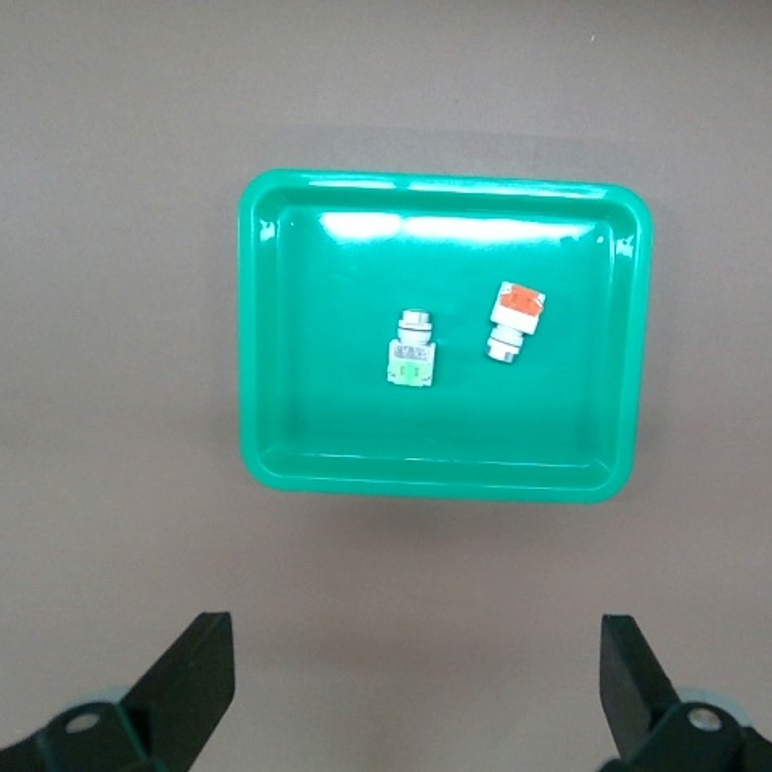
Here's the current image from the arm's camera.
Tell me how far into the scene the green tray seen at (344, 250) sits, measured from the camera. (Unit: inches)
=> 21 in
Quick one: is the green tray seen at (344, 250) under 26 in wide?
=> yes
